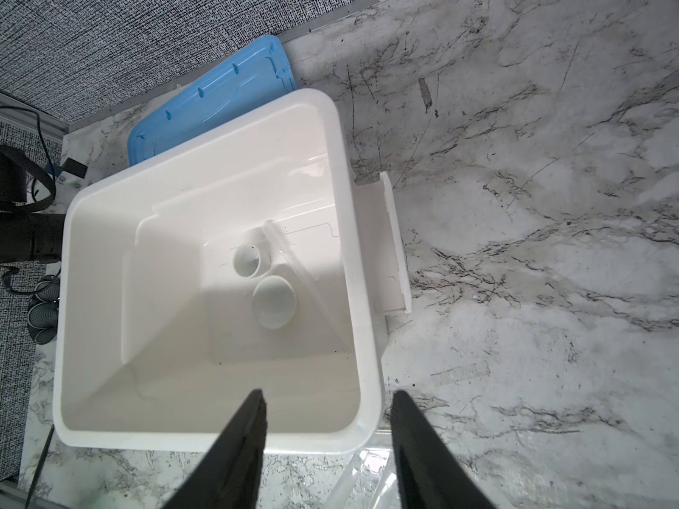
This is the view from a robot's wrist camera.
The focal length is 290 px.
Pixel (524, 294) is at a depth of 12 inches.
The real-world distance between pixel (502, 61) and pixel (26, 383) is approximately 41 inches.
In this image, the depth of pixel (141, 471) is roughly 18 inches.
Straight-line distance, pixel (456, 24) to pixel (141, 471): 30 inches.
